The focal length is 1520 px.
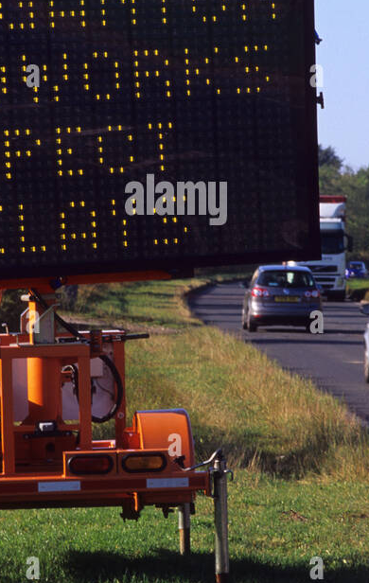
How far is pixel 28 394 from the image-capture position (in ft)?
25.4

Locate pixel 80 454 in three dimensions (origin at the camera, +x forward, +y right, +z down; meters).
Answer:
(7.33, -0.50, 0.78)

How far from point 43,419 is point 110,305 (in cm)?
3839

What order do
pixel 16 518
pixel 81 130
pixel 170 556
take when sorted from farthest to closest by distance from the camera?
1. pixel 16 518
2. pixel 170 556
3. pixel 81 130

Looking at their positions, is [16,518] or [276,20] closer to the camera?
[276,20]

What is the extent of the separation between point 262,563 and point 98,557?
913 mm

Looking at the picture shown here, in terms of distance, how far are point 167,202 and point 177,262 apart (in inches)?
11.6

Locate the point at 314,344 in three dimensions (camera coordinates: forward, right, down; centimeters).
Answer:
(3225, 276, 113)

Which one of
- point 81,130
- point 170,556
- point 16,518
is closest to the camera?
point 81,130

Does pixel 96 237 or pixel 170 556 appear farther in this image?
pixel 170 556

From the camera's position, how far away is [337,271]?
57.0 meters

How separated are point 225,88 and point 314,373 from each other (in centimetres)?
1714

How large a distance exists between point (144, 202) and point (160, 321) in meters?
32.0

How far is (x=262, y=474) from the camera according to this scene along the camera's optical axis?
1181cm

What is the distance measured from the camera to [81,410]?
7.61 meters

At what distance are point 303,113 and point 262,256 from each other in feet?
2.40

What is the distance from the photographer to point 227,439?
1367 cm

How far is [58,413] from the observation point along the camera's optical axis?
7.71 metres

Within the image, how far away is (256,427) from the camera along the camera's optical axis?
584 inches

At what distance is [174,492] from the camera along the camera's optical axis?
7534 millimetres

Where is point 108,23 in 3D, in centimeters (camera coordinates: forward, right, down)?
(720, -36, -128)

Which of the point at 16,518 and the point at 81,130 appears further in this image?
the point at 16,518

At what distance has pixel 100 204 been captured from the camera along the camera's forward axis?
283 inches
